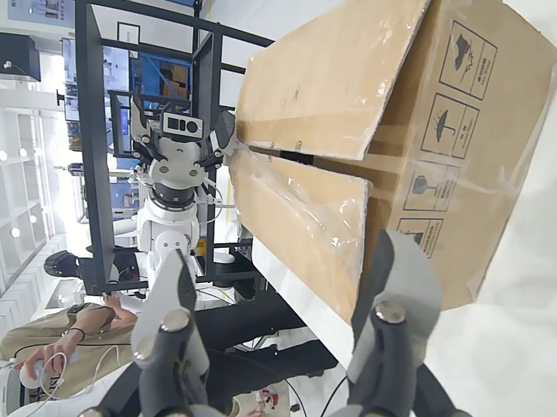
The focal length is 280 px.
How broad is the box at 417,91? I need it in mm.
277mm
